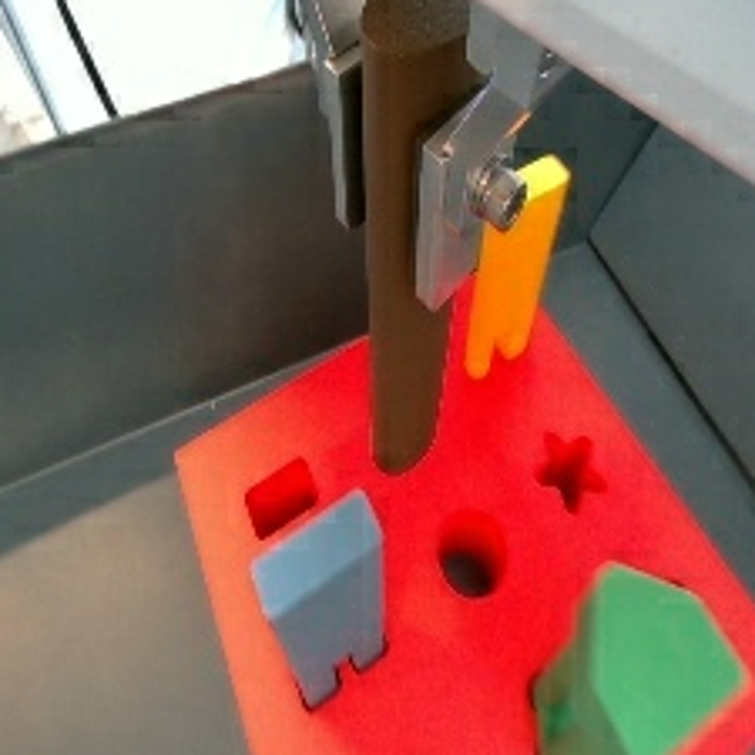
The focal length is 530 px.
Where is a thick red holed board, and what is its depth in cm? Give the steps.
Pixel: (454, 676)
Edge pixels: (246, 736), (664, 481)
Span in the image = sqrt((664 - 246)^2 + (736 - 481)^2) = 490 px
Real span: about 23.0 cm
Distance from the camera = focal length * real span / span in the image = 530 * 23.0 / 490 = 24.9 cm
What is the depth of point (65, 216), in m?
0.27
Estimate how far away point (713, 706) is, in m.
0.14
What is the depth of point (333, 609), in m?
0.18
